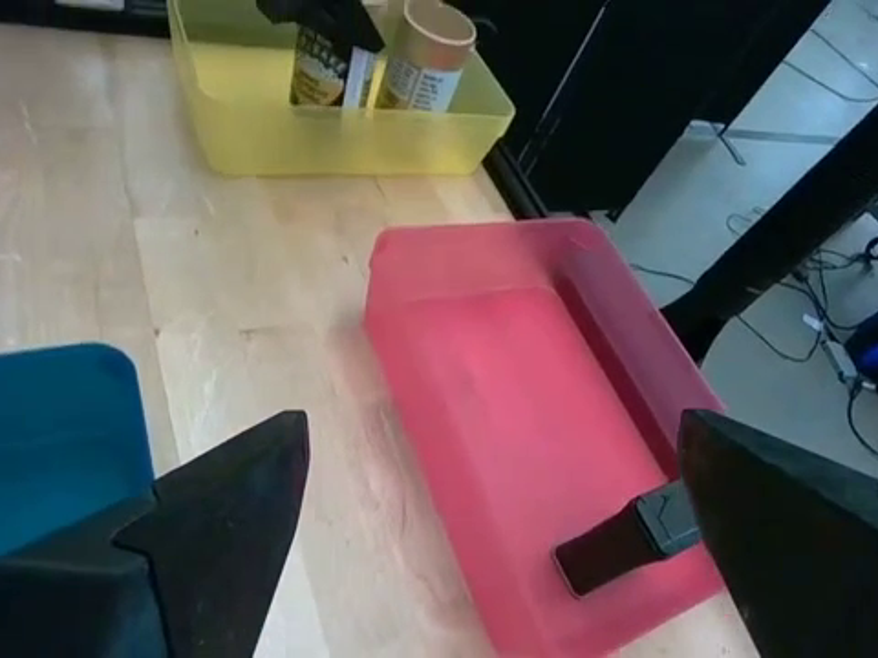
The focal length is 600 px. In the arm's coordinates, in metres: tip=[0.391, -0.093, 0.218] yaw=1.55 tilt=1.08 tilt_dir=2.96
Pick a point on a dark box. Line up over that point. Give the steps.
Dark box: at (630, 538)
Spot straight below the gripper: below the picture
Error right in the picture ≈ 0.138 m
Error up in the picture ≈ 0.055 m
Picture right, in the arm's axes = (cos(yaw), sin(yaw)) = (cos(1.55), sin(1.55)) = (0.021, 1.000)
Picture up, in the arm's axes = (-sin(yaw), cos(yaw)) = (-1.000, 0.021)
Move = error right * picture right + error up * picture up = 0.138 * (0.021, 1.000) + 0.055 * (-1.000, 0.021) = (-0.052, 0.139) m
Target = tip + move = (0.391, -0.093) + (-0.052, 0.139) = (0.339, 0.046) m
Distance to move = sqrt((-0.052)^2 + 0.139^2) = 0.148 m
Lined up before moving (within 0.02 m)? 0.148 >= 0.02, so no
